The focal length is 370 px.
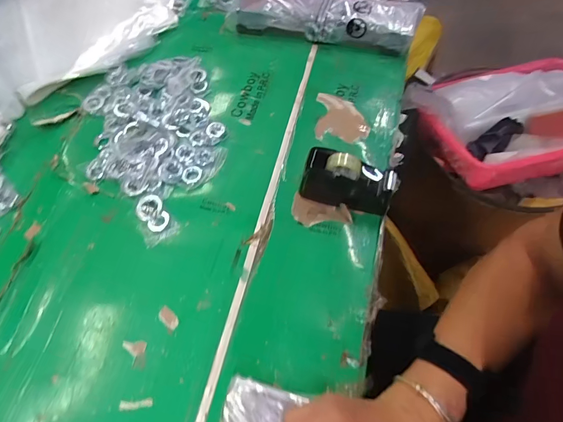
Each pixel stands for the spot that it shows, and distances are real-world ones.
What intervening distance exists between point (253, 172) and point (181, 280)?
0.595 feet

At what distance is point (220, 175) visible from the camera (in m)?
0.525

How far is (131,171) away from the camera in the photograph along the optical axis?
511mm

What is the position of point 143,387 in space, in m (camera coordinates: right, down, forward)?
(-0.149, 0.189, 0.403)

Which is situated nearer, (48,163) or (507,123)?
(48,163)

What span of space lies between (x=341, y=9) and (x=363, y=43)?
6.6 centimetres

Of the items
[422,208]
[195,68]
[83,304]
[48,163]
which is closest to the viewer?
[83,304]

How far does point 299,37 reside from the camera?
642 millimetres

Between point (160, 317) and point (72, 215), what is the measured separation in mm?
192

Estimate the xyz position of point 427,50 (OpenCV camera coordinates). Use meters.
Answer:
(0.398, -0.438, 1.018)

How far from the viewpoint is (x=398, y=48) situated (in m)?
0.599

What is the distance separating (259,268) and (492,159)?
0.447m

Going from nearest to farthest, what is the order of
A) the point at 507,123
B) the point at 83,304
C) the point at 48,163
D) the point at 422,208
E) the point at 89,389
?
1. the point at 89,389
2. the point at 83,304
3. the point at 48,163
4. the point at 507,123
5. the point at 422,208

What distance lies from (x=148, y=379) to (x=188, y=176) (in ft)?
0.849

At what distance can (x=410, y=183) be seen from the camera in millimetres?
867

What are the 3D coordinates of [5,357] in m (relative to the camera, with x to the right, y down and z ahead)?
(-0.314, 0.166, 0.418)

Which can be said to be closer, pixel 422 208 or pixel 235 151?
pixel 235 151

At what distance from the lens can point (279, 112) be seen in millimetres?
588

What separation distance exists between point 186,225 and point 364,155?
0.268 m

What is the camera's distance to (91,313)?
440mm

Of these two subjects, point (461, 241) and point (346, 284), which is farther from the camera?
point (461, 241)

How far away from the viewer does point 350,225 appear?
0.484m

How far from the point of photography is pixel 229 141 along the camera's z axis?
0.549 meters
